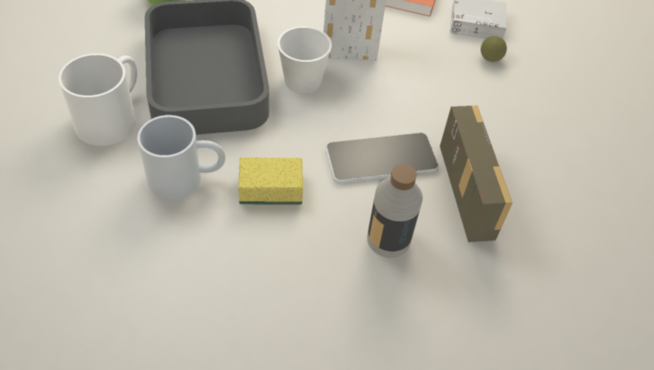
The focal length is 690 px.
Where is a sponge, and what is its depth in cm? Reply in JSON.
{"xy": [270, 180], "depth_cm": 91.7}
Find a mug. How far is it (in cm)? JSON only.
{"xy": [102, 109], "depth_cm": 93.2}
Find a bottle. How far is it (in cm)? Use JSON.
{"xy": [395, 213], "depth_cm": 82.1}
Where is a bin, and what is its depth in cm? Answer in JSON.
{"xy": [206, 65], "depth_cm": 109.9}
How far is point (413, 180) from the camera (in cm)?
80.1
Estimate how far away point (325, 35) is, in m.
1.050
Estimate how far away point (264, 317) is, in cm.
83.0
